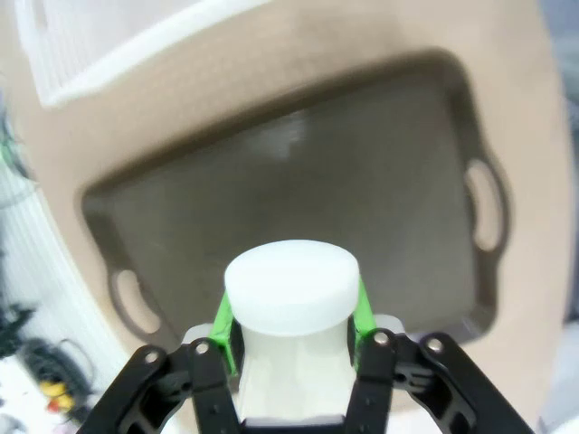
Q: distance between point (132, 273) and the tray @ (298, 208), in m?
That's roughly 0.208 metres.
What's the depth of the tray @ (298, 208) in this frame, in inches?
The tray @ (298, 208) sits about 11.9 inches away.
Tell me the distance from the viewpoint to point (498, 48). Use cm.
Maybe 22.3 centimetres.
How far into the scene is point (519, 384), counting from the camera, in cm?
Roughly 36.2 centimetres from the viewpoint.
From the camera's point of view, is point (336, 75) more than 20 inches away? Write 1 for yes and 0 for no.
0
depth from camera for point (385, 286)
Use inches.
Around 12.6 inches.
